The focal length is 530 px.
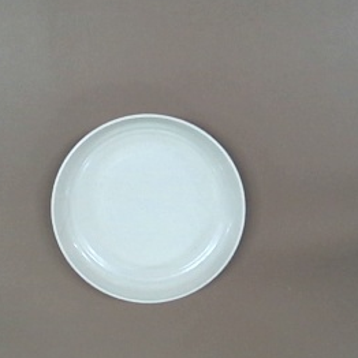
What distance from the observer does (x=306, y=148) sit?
55.7 centimetres

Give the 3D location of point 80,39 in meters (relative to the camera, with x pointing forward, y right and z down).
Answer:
(0.533, -0.100, -0.140)

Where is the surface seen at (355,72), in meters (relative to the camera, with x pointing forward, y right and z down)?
(0.545, 0.181, -0.108)

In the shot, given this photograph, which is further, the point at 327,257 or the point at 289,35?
the point at 327,257

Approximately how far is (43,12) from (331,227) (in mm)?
373

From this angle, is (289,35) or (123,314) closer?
(289,35)

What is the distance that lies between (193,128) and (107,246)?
6.23 inches

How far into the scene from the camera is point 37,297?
1.898ft

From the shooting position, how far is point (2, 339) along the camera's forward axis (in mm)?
586

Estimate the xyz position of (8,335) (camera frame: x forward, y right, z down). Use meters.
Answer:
(0.585, -0.191, 0.176)

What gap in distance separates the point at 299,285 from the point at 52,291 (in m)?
0.273

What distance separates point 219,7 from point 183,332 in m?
0.350

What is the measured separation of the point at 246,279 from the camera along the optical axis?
1.902 feet

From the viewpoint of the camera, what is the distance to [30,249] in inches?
22.40

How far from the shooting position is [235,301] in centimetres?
58.4

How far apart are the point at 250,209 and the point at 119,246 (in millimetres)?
146

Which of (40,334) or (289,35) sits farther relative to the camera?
(40,334)

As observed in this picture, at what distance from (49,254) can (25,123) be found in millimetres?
143

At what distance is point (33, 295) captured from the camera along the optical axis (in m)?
0.578

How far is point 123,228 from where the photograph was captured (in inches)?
22.18

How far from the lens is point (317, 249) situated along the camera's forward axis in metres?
0.576
